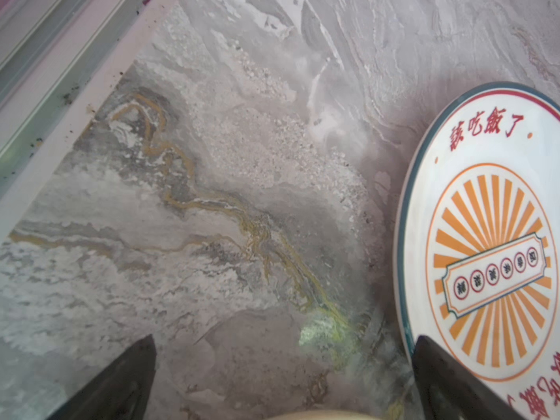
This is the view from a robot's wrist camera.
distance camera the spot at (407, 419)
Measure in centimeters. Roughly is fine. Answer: 14 cm
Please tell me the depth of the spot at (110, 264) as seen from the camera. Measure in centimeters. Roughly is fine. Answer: 10 cm
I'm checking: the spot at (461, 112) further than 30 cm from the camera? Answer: nope
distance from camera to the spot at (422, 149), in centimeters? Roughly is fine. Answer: 13 cm
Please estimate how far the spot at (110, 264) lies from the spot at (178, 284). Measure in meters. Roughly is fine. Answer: 0.03 m
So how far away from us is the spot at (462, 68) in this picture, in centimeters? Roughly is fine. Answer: 18 cm
